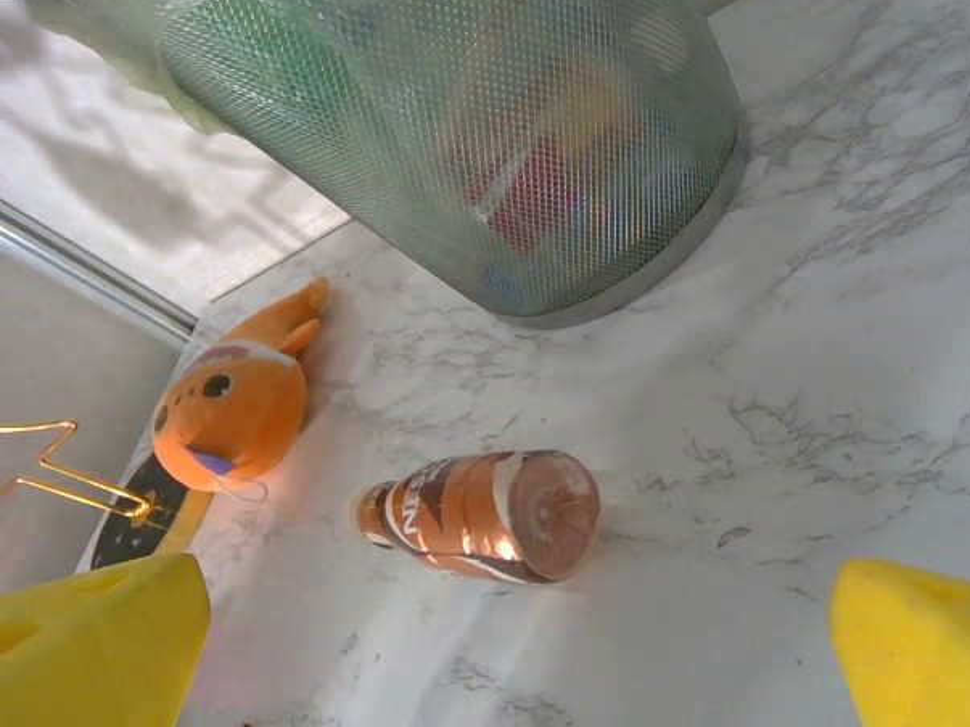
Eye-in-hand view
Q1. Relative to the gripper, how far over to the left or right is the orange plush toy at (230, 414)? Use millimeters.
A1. 202 to the left

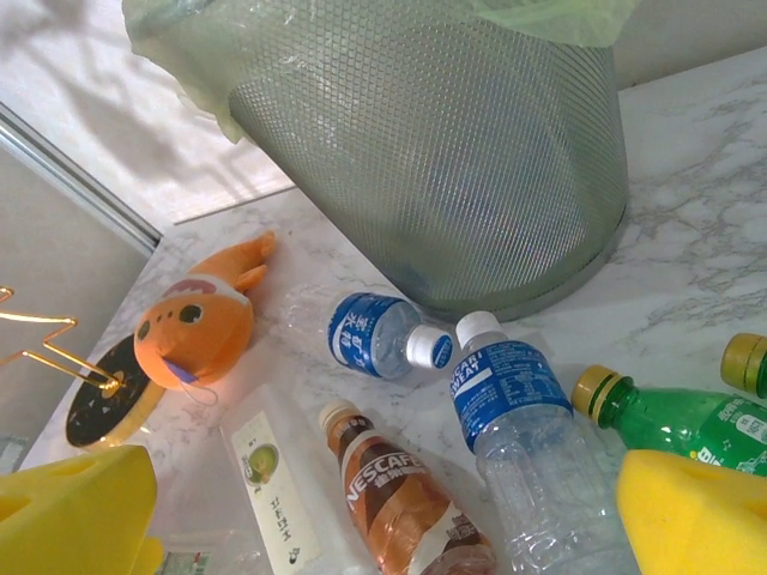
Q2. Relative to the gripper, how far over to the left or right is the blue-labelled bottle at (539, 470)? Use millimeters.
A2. 75 to the right

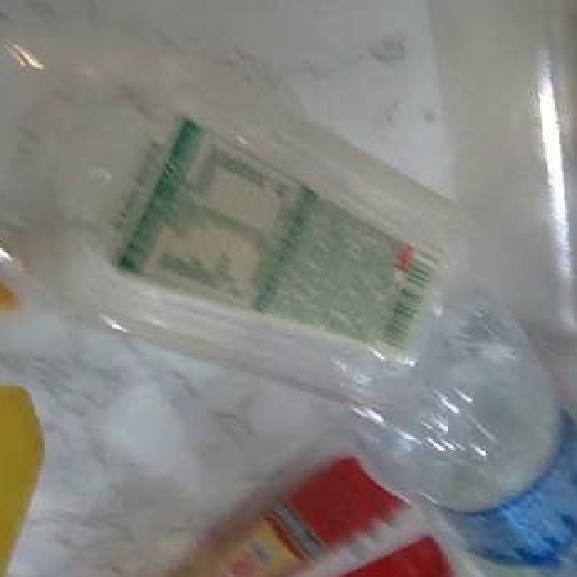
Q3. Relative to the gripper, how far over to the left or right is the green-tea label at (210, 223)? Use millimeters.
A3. 28 to the left

